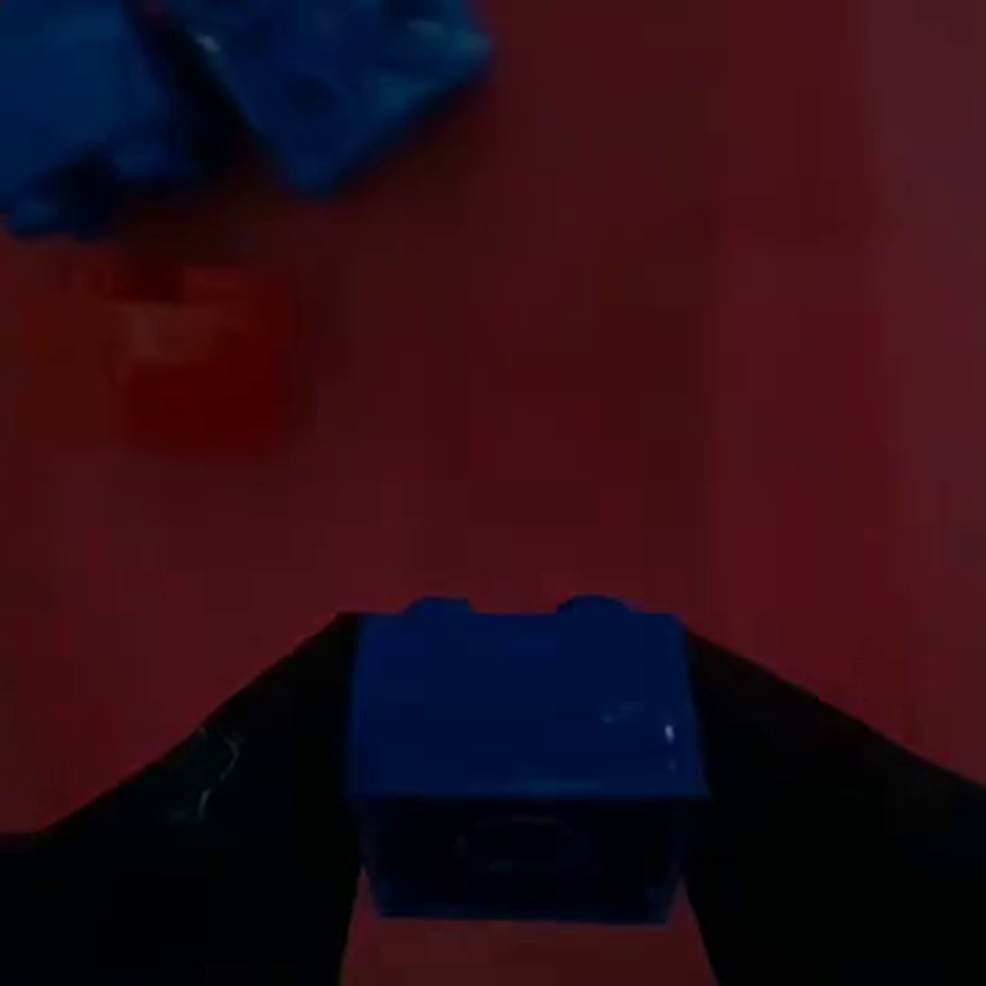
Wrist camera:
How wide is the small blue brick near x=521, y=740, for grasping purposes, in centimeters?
Something like 3.0 cm.

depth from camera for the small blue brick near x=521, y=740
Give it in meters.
That's 0.075 m.

